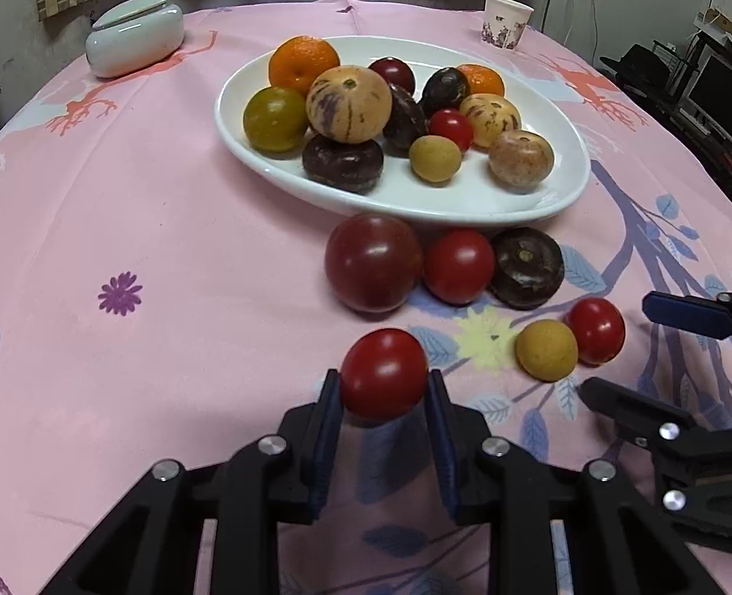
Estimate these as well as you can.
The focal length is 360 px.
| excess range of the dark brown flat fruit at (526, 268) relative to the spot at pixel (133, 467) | 49 mm |
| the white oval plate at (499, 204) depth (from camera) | 192 mm |
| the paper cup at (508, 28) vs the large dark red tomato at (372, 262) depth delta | 230 mm |
